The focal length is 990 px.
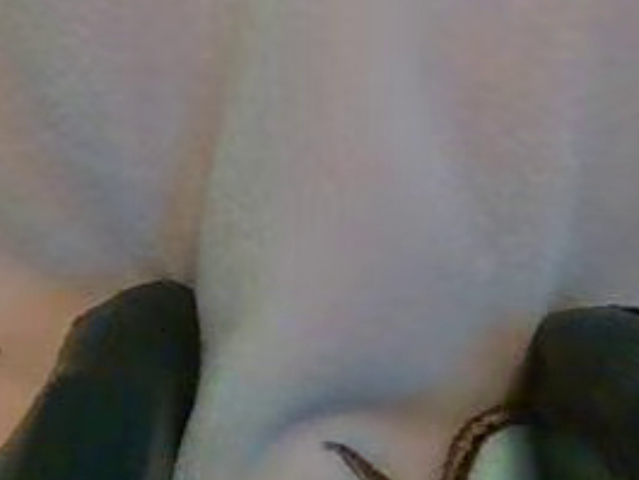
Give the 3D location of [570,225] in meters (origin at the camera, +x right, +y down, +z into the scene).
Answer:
(0.025, -0.001, 0.098)

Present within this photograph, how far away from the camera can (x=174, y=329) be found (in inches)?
3.48

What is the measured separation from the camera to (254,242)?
0.089m

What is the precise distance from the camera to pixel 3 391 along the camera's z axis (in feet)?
0.328

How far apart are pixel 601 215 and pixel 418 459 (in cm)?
3.0

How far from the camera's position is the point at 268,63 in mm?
87

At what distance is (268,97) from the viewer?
0.087m

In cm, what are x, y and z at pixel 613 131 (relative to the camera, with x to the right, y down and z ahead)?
(2.8, -1.0, 9.5)

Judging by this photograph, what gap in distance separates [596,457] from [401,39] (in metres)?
0.039

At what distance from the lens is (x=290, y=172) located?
88mm

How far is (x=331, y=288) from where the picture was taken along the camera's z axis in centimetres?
8.8

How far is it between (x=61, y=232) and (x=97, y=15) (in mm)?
22

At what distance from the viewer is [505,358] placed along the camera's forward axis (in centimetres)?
9.7

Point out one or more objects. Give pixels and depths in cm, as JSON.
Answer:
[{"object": "pink fabric", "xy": [348, 273], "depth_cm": 8.9}]
